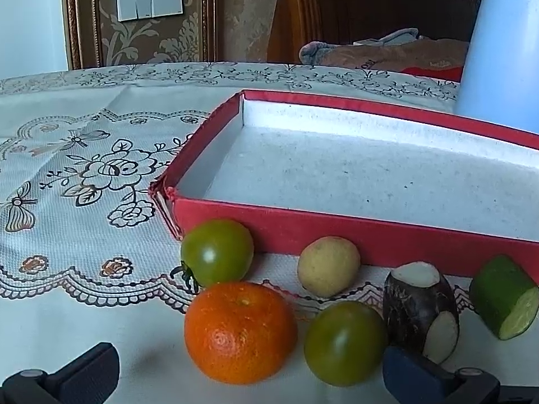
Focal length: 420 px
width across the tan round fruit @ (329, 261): 27 millimetres
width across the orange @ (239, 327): 43 millimetres
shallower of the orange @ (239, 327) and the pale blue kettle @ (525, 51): the orange
